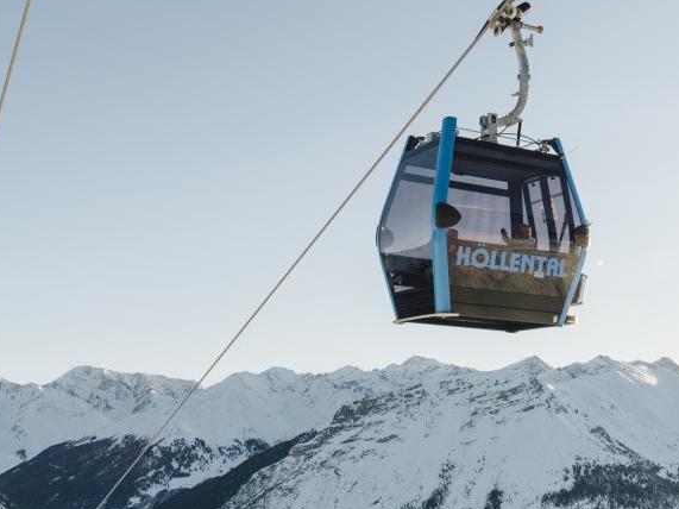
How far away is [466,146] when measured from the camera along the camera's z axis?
21310mm

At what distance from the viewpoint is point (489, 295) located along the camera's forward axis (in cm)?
2175

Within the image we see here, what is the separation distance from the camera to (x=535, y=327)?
22868 millimetres

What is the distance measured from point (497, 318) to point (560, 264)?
1.76 meters

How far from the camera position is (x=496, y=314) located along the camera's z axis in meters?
21.9

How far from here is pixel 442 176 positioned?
814 inches

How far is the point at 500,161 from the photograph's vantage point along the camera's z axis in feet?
70.9

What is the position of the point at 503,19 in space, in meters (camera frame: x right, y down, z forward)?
(2.71, -3.75, 18.31)

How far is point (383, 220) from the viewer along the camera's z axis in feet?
71.9

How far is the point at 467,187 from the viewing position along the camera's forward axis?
2162 centimetres

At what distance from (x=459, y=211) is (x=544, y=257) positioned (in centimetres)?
214

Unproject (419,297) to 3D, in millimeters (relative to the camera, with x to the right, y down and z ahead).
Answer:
(1627, 815, 21939)

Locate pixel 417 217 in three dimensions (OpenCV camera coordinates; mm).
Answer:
(1584, -711, 21663)

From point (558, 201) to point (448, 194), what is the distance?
2.58 meters

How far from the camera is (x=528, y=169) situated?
866 inches
